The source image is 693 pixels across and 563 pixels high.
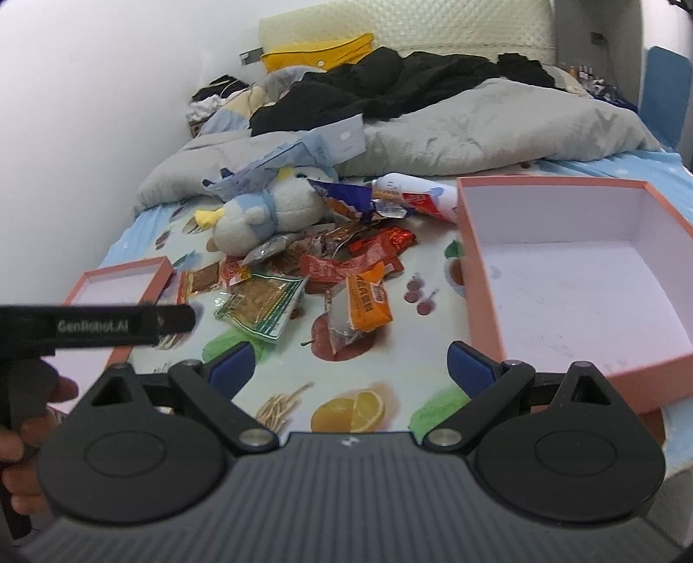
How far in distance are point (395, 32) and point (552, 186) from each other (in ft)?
5.461

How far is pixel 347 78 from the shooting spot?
2.681 ft

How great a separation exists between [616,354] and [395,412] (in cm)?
28.1

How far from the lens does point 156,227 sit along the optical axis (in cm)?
72.1

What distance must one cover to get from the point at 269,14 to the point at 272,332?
207.5 cm

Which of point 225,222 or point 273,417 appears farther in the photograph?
point 225,222

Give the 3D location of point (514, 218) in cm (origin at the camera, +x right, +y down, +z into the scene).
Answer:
(23.7, -7.3, 42.5)

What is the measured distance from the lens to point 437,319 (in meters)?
0.384

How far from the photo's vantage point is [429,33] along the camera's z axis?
1.456 metres

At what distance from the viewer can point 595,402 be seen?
0.212ft

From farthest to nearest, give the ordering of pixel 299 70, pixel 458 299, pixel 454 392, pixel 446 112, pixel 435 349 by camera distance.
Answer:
pixel 299 70 > pixel 446 112 > pixel 458 299 > pixel 435 349 > pixel 454 392

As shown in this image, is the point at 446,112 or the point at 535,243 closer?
the point at 535,243

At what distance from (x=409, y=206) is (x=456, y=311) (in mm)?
192

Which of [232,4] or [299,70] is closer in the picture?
[299,70]

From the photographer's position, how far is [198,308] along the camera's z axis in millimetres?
472

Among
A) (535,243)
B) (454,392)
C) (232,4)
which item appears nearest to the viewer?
(454,392)

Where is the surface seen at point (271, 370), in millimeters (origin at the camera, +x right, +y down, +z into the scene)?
(-97, 123, 366)

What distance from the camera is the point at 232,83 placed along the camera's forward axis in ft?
5.637

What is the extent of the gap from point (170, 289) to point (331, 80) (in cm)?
69.9

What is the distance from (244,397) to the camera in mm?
339

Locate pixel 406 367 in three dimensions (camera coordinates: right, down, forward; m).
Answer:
(0.060, 0.111, 0.343)

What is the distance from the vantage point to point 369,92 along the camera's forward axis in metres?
0.794

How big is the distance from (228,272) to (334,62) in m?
1.539
